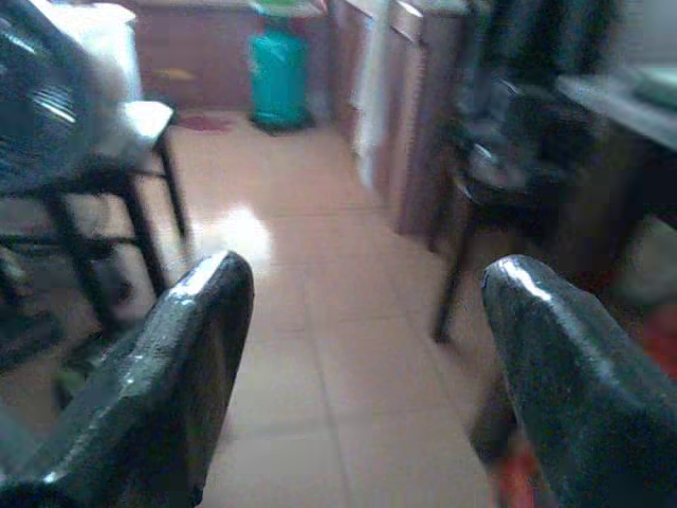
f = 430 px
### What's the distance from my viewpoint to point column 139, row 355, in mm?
62 millimeters

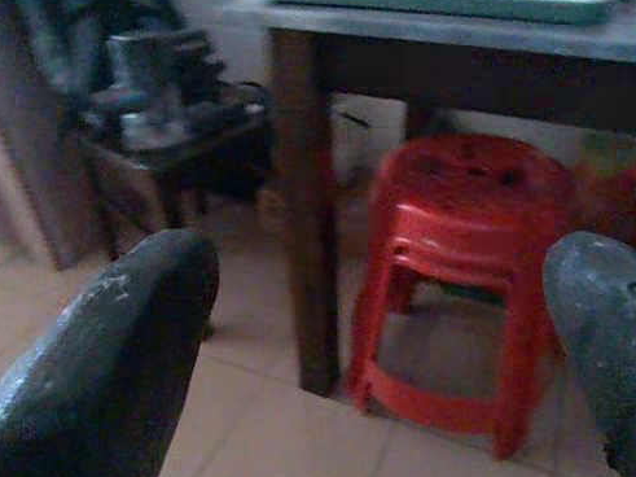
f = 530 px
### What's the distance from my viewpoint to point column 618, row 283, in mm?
74 millimeters

